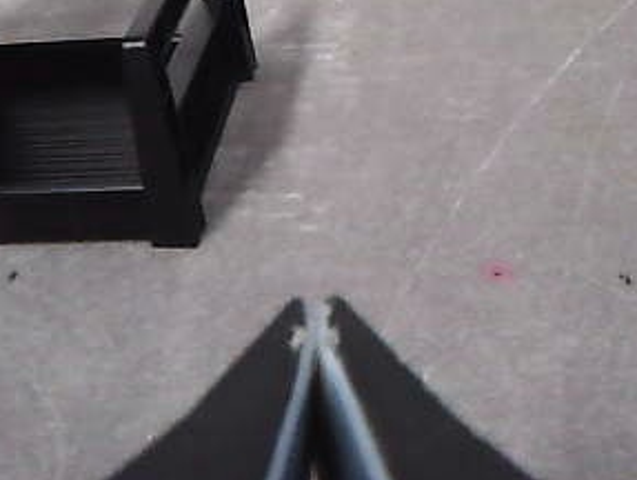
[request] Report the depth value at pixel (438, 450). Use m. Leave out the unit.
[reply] 0.092
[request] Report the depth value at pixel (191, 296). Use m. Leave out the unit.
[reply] 0.319
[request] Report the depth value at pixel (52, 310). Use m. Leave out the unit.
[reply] 0.323
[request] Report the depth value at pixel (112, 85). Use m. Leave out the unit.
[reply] 0.420
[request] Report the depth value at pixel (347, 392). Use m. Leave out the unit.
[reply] 0.103
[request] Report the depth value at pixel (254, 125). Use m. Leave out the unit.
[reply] 0.390
